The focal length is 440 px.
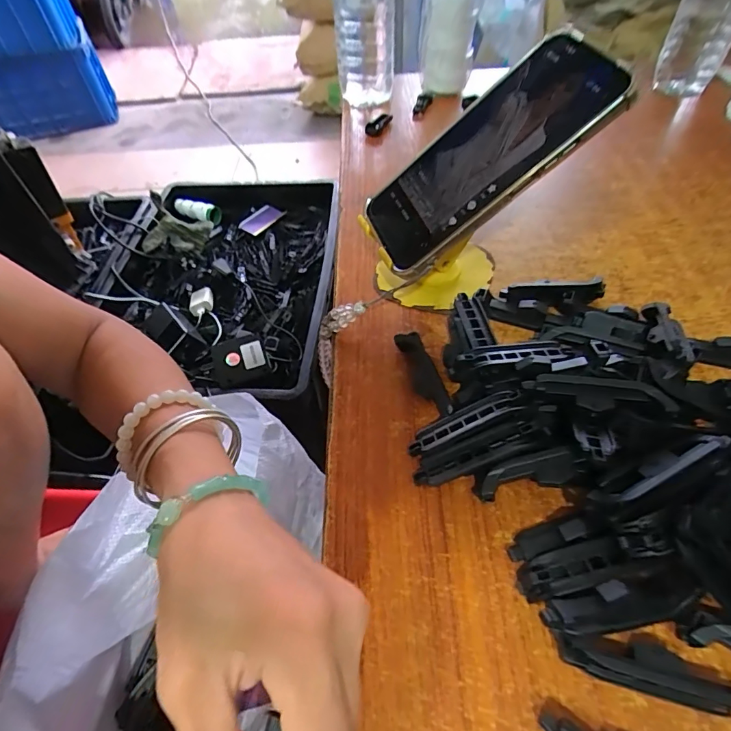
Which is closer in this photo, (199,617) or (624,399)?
(199,617)

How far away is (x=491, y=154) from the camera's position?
0.908 feet

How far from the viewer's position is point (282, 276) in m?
0.881

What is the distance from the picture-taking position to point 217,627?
13.6 centimetres

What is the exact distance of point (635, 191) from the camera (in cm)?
42.4

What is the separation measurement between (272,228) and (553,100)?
2.563ft

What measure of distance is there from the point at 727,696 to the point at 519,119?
12.04 inches

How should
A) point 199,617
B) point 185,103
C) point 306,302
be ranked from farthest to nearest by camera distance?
1. point 185,103
2. point 306,302
3. point 199,617

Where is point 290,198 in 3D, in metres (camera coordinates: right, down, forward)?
(-0.172, -0.384, 1.002)

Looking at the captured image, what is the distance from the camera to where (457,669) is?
196 millimetres

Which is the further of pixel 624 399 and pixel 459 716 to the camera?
pixel 624 399

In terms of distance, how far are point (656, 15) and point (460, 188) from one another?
0.939 metres

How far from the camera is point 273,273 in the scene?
89.3cm

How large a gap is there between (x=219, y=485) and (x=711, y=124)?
0.646 meters

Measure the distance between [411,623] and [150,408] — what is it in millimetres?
174

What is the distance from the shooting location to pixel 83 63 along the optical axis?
1856 millimetres

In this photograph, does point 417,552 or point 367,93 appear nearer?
point 417,552

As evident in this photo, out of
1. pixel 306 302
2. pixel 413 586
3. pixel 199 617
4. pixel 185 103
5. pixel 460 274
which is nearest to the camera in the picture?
pixel 199 617

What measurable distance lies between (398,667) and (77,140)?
2419mm

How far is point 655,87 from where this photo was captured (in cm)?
57.9

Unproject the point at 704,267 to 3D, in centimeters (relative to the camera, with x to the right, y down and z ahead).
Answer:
(27.3, -7.9, 35.1)

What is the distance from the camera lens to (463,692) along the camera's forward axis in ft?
0.627

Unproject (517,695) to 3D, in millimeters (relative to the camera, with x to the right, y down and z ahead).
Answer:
(66, 143, 189)
